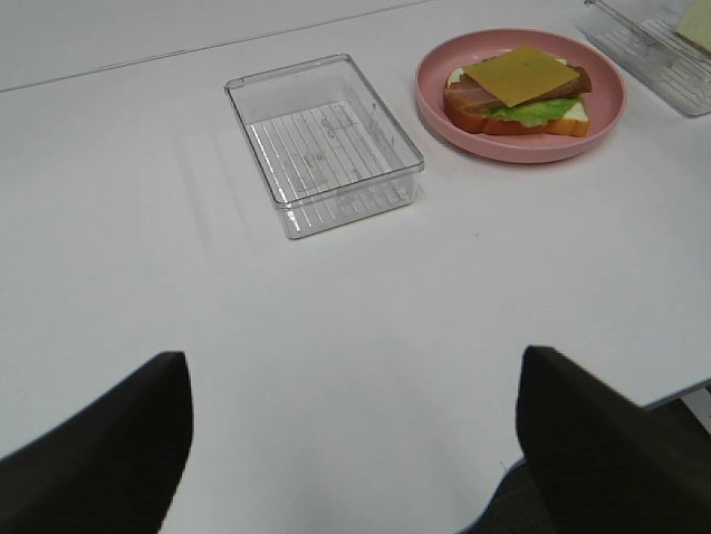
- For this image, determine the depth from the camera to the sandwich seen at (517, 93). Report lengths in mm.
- Approximately 533mm.
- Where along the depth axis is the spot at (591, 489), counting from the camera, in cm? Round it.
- About 9cm from the camera.
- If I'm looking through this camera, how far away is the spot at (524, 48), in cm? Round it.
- It's roughly 58cm from the lens.
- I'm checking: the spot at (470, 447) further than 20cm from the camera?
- yes
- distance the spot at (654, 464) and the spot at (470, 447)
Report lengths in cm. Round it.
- Somewhere around 30cm.
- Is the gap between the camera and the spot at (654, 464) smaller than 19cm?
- yes
